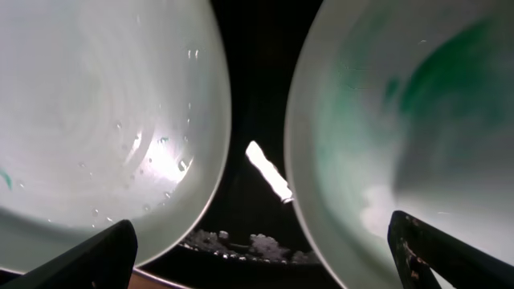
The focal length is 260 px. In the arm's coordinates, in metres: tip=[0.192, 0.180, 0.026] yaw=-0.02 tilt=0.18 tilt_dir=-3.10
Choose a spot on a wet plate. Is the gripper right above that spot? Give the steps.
Wet plate: at (104, 120)
Going straight down, the gripper lands at: (267, 187)
Gap right in the picture ≈ -0.075 m
Gap up in the picture ≈ 0.031 m
Picture right, in the arm's axes = (cos(yaw), sin(yaw)) = (cos(-0.02), sin(-0.02)) = (1.000, -0.020)
Picture up, in the arm's axes = (-sin(yaw), cos(yaw)) = (0.020, 1.000)
Move = gap right * picture right + gap up * picture up = -0.075 * (1.000, -0.020) + 0.031 * (0.020, 1.000) = (-0.074, 0.033) m
Goal = tip + move = (0.192, 0.180) + (-0.074, 0.033) = (0.118, 0.213) m
Distance to move = sqrt((-0.074)^2 + 0.033^2) = 0.081 m
Lined up (within 0.02 m)? 0.081 >= 0.02, so no
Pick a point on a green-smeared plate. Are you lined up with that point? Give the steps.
Green-smeared plate: at (401, 120)
Going straight down, the gripper lands at: (267, 187)
Gap right in the picture ≈ 0.051 m
Gap up in the picture ≈ 0.038 m
Picture right, in the arm's axes = (cos(yaw), sin(yaw)) = (cos(-0.02), sin(-0.02)) = (1.000, -0.020)
Picture up, in the arm's axes = (-sin(yaw), cos(yaw)) = (0.020, 1.000)
Move = gap right * picture right + gap up * picture up = 0.051 * (1.000, -0.020) + 0.038 * (0.020, 1.000) = (0.052, 0.037) m
Goal = tip + move = (0.192, 0.180) + (0.052, 0.037) = (0.244, 0.217) m
Distance to move = sqrt(0.052^2 + 0.037^2) = 0.064 m
Lined up (within 0.02 m)? 0.064 >= 0.02, so no
